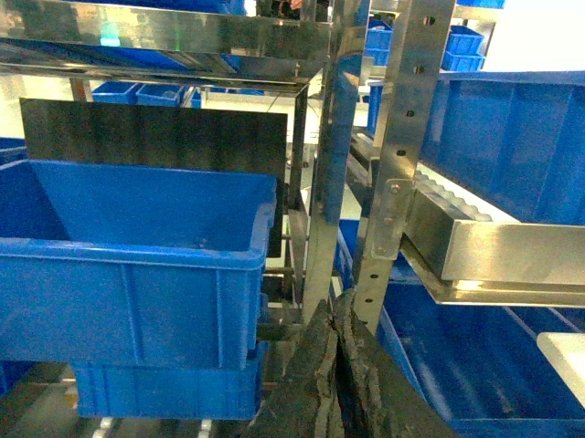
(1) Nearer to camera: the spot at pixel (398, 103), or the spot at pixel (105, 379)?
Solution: spot at pixel (398, 103)
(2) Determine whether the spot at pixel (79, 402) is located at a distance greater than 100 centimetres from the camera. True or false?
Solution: false
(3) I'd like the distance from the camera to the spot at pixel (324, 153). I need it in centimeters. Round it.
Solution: 43
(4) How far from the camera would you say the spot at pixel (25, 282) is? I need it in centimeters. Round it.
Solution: 38
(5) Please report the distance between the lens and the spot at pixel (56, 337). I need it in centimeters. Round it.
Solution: 41
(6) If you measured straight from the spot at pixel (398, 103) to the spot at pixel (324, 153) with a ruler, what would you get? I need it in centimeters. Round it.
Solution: 11
